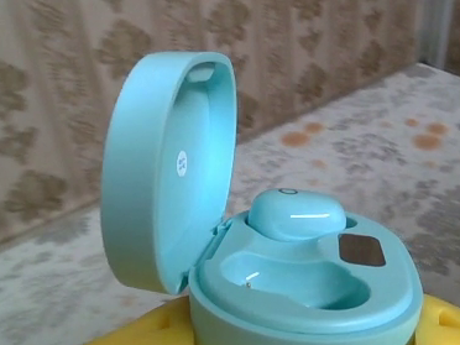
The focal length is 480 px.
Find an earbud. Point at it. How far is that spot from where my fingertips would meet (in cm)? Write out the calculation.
Where the fingertips would meet: at (304, 325), depth ≈ 9.4 cm
Earbud: at (286, 215), depth ≈ 9.7 cm
Ahead = object depth − fingertip depth = 9.7 − 9.4 = 0.3 cm
Right of the fingertips ≈ -0.4 cm
Down from the fingertips ≈ -2.1 cm
Straight-line distance = √(ahead² + right² + down²) = √(0.3² + (-0.4)² + (-2.1)²) = 2.2 cm
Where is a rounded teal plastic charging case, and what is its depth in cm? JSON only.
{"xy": [306, 324], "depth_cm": 6.5}
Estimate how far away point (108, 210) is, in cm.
6.5
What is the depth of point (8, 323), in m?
0.432
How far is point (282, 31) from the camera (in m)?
0.694
